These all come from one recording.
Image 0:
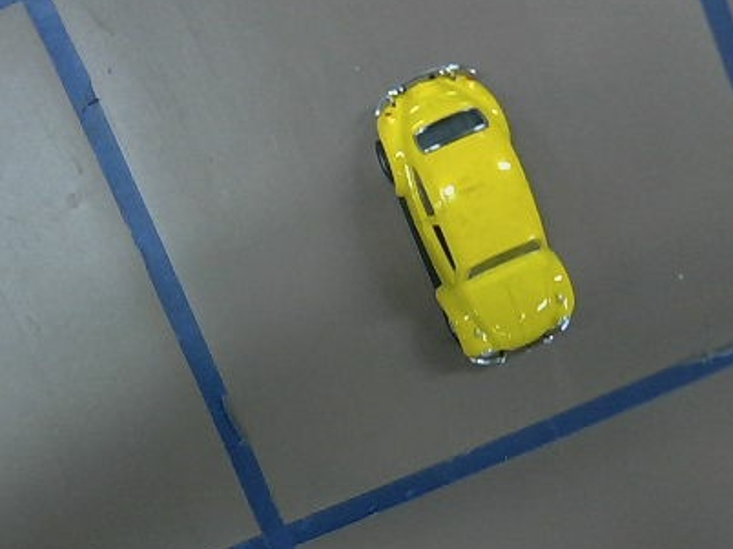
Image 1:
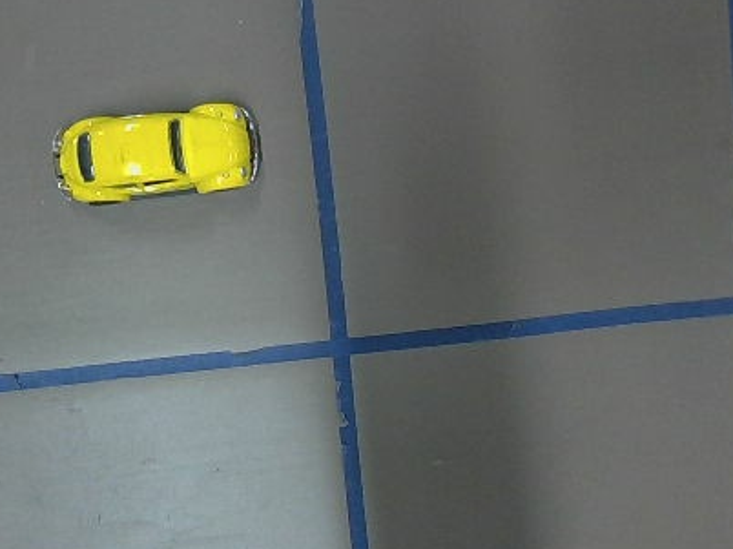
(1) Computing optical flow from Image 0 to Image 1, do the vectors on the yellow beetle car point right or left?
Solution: left
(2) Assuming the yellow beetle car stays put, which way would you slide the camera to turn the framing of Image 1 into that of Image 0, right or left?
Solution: left
